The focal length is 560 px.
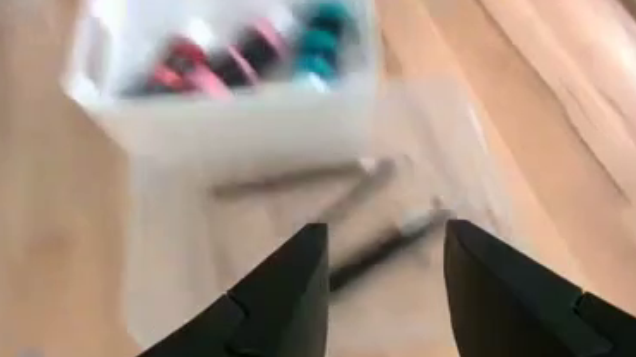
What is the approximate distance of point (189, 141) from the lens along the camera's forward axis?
37.2cm

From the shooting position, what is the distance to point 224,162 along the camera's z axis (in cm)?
39.7

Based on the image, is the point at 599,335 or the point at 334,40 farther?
the point at 334,40

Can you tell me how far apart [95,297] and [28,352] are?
48mm

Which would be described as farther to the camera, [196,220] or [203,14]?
[203,14]

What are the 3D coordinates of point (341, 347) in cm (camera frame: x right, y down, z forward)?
(1.4, 10.1, 33.9)

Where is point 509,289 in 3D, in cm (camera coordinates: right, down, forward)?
(2.6, 1.5, 7.6)

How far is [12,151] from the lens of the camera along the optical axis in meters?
0.430

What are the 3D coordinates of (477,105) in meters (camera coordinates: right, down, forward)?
(0.123, -0.057, 0.426)

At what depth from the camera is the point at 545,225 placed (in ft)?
1.222

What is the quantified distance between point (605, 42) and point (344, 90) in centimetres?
25.9

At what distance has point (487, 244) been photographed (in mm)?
93

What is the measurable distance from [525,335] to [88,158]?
404 millimetres

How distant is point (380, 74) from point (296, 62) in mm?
70

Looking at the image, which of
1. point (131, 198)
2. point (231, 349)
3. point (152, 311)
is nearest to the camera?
point (231, 349)

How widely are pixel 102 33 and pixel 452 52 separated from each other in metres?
0.270

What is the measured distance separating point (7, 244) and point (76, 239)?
0.047 meters

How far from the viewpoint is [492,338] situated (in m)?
0.082

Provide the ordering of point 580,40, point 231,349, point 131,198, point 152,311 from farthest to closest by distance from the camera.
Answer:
point 580,40
point 131,198
point 152,311
point 231,349

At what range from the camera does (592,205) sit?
1.241 ft

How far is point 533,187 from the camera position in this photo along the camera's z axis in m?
0.387

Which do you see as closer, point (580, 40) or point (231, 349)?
point (231, 349)

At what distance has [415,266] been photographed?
36.1 cm
